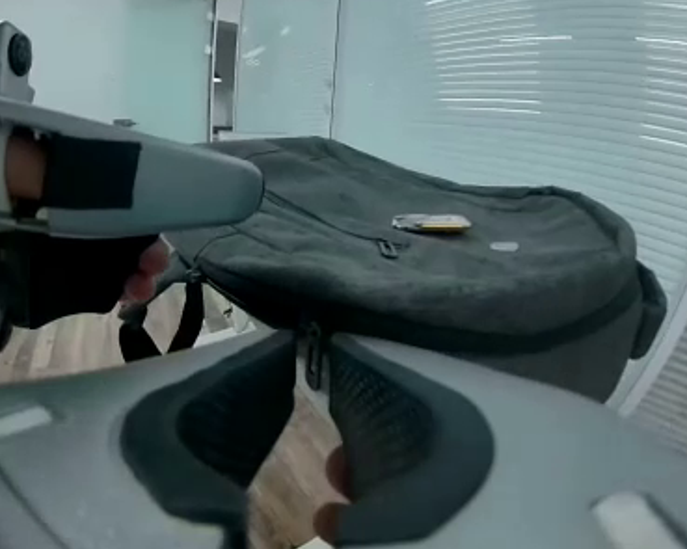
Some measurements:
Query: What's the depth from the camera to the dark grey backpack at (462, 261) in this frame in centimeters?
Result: 18.2 centimetres
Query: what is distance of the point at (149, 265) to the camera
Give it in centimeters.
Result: 10.4 centimetres
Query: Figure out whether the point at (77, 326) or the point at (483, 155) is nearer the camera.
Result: the point at (483, 155)
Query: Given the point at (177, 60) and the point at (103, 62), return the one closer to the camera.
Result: the point at (103, 62)
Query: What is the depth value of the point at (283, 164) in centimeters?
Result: 30.7 centimetres
